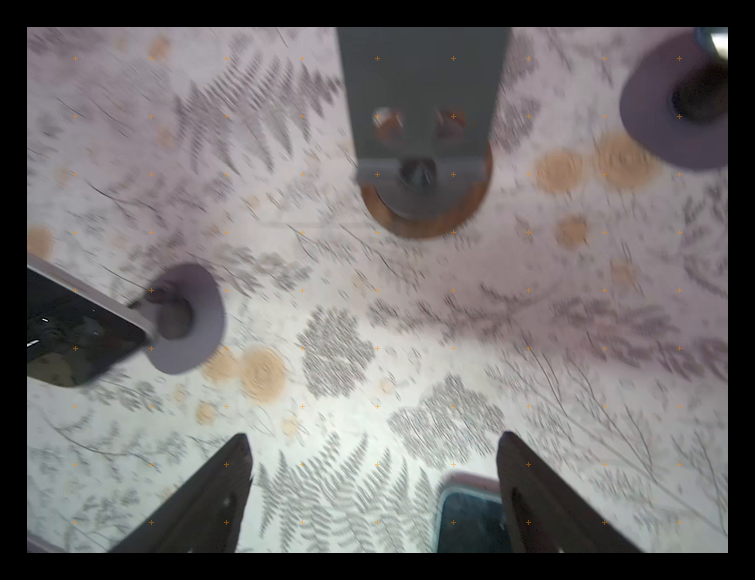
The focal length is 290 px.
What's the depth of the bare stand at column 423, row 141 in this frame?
Approximately 14.6 cm.

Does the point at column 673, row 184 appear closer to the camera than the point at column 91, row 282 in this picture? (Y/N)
Y.

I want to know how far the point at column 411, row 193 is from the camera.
It's 20.3 cm away.

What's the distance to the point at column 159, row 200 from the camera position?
I'd estimate 25.4 cm.

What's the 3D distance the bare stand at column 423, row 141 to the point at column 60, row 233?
Around 34.7 cm.

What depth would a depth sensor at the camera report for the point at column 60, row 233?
I'd say 27.3 cm.

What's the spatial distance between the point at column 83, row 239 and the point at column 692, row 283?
My estimate is 47.2 cm.

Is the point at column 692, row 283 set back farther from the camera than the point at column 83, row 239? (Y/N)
N.

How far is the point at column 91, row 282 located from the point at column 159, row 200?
About 9.6 cm apart.

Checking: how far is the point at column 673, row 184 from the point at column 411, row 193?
Approximately 16.2 cm.

